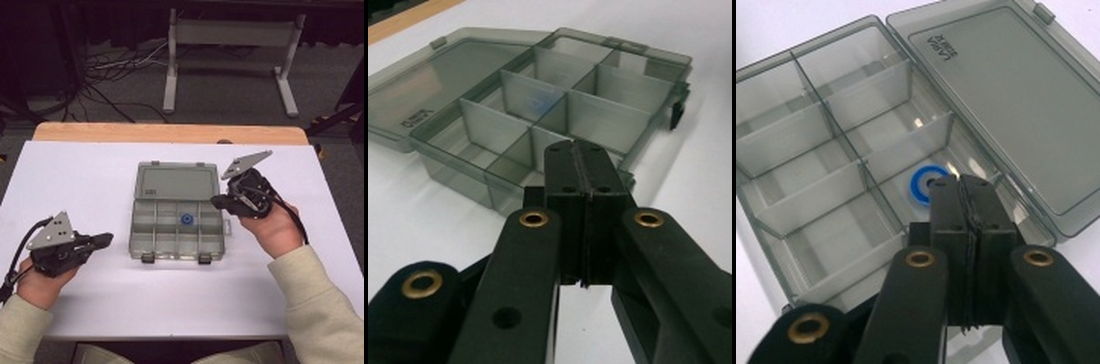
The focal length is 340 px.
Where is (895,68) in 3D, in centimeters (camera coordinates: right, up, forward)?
(-1.4, 7.4, 22.4)

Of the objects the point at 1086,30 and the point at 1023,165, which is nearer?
the point at 1023,165

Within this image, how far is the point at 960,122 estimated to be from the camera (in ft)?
0.69

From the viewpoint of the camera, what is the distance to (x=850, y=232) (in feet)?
0.72

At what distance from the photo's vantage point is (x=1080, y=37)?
0.29 m

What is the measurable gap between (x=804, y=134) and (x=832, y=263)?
86 mm

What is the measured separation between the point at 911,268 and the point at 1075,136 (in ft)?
0.73

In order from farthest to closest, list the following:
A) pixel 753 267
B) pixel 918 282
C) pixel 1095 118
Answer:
pixel 1095 118, pixel 753 267, pixel 918 282

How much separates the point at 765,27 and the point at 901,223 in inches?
8.15

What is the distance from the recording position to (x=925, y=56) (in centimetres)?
27.5

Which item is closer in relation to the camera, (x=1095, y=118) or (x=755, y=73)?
(x=755, y=73)

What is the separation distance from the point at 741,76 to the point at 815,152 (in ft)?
0.22

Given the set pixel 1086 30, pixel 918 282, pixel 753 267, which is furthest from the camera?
pixel 1086 30

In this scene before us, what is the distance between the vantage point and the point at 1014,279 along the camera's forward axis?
6.8 cm

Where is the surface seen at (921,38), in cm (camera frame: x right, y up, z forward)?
(0.3, 11.9, 28.3)

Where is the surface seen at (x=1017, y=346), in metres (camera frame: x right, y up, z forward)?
(0.020, -0.034, 0.069)

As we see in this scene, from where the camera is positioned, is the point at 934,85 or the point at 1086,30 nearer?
the point at 934,85

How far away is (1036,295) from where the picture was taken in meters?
0.06

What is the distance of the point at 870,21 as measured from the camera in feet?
0.78

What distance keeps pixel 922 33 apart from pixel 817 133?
12.7cm

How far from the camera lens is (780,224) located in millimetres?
202

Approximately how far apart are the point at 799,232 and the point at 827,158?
5.5 centimetres

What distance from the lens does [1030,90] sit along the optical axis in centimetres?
26.7
